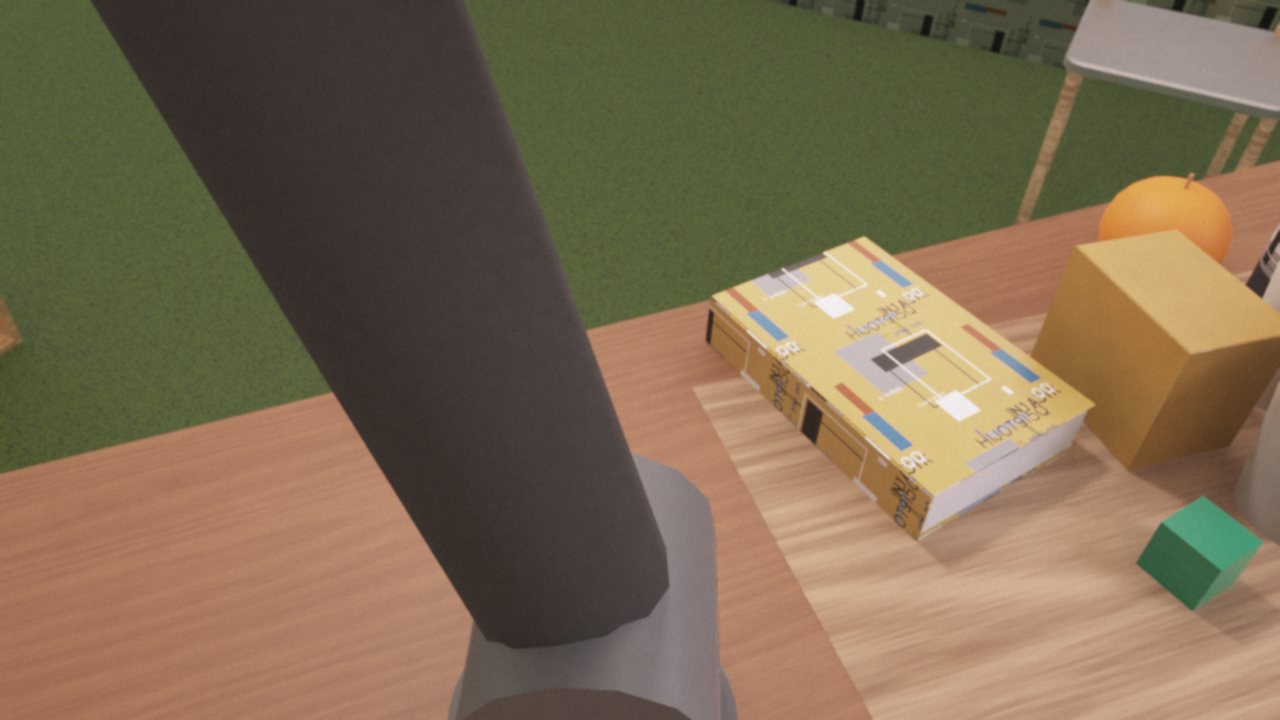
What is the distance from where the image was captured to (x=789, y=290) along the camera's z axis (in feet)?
1.964

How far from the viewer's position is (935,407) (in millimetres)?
527

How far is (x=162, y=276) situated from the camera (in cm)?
214.9

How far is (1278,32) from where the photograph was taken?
2212 millimetres

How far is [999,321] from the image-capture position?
641mm

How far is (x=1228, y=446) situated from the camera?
0.562m

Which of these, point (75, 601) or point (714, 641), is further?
point (75, 601)

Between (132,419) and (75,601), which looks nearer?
(75,601)

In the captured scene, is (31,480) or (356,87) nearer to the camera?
(356,87)

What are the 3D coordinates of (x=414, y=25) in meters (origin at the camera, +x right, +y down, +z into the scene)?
(-0.043, -0.064, 0.190)

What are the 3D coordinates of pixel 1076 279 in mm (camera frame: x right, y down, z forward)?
(246, -45, 559)

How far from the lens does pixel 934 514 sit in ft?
1.645

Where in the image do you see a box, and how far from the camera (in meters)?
(1159, 346), 0.508 meters

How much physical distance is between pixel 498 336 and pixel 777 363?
13.48 inches

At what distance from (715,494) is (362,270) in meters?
0.341

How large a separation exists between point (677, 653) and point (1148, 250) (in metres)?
0.398

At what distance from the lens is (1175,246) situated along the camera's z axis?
559 mm

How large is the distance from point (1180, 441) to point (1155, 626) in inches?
4.71
